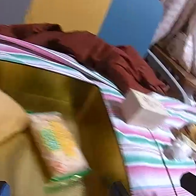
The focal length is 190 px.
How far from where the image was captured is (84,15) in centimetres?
90.8

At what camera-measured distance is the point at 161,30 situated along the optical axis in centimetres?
129.1

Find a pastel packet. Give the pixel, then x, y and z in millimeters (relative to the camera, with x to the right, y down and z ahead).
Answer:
[59,146], at (-46, 58, 214)

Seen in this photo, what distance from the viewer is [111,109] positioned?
0.38m

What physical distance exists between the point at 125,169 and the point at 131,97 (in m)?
0.20

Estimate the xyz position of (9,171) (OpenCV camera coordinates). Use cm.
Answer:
(-9.8, 8.1, 18.0)

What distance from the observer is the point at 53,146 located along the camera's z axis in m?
0.21

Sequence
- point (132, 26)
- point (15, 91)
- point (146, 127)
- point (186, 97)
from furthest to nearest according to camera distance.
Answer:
point (132, 26)
point (186, 97)
point (146, 127)
point (15, 91)

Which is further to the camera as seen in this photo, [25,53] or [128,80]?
[128,80]

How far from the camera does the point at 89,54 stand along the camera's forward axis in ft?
1.52

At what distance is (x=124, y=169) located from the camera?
198 mm

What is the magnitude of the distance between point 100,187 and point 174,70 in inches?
46.51

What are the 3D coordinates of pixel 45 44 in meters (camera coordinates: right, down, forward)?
(-0.132, -0.146, 0.471)

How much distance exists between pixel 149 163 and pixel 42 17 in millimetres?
814

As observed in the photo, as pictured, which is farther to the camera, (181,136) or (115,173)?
(181,136)

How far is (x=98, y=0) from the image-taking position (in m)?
0.90

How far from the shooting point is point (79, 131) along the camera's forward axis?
0.29 metres

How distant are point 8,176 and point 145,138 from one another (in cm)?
27.4
